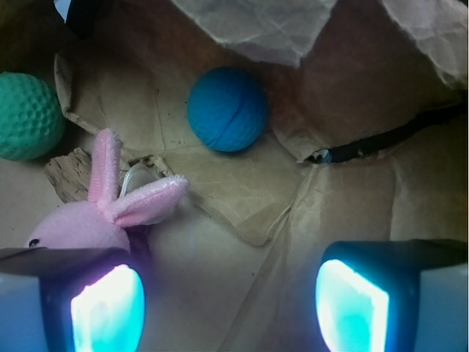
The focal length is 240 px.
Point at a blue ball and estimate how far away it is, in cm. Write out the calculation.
Location: (226, 109)
Edge pixels: (227, 67), (227, 152)
Span in pixels = 152 - 67 = 85 px
Real span ≈ 3.9 cm
Depth = focal length · real span / span in pixels = 240 · 3.9 / 85 = 11.0 cm
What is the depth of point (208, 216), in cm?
12.7
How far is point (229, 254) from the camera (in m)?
0.123
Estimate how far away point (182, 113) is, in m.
0.136
